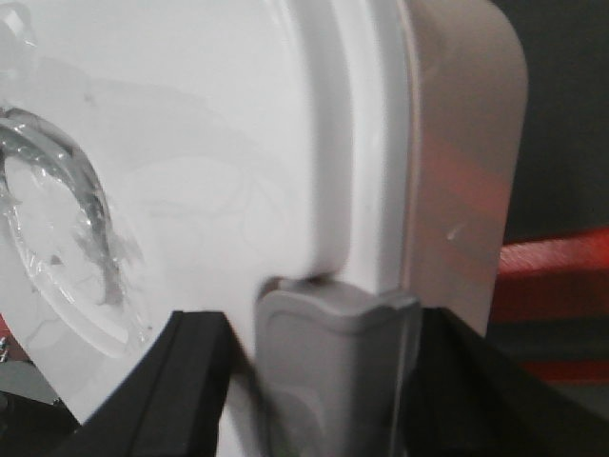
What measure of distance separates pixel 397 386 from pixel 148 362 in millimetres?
46

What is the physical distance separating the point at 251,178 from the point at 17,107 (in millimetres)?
91

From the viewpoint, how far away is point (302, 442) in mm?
98

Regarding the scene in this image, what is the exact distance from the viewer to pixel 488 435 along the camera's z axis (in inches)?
2.87

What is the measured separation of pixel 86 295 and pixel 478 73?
13.6 centimetres

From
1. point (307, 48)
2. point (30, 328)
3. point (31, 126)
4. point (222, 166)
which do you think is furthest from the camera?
point (30, 328)

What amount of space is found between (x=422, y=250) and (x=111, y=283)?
99mm

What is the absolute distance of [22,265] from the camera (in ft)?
0.626

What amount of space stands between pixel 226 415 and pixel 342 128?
81 mm

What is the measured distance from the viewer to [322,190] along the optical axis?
3.18 inches

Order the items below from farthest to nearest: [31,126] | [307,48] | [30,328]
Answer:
1. [30,328]
2. [31,126]
3. [307,48]

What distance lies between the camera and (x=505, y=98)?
0.096 m

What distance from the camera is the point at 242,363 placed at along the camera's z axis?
0.347 feet

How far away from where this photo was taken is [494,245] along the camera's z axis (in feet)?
0.360

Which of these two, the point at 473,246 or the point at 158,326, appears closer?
the point at 473,246

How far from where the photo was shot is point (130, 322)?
0.493ft

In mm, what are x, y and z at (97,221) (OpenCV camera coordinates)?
(-58, 2, 134)

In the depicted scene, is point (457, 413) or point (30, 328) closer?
point (457, 413)

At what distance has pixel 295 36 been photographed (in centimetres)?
7.3

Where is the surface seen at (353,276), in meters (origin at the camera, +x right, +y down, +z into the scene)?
(0.009, 0.011, 0.086)

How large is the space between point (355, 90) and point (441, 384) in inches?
2.06

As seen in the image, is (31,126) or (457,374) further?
(31,126)

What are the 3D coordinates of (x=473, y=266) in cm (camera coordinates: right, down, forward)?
(3.8, 1.2, 10.6)
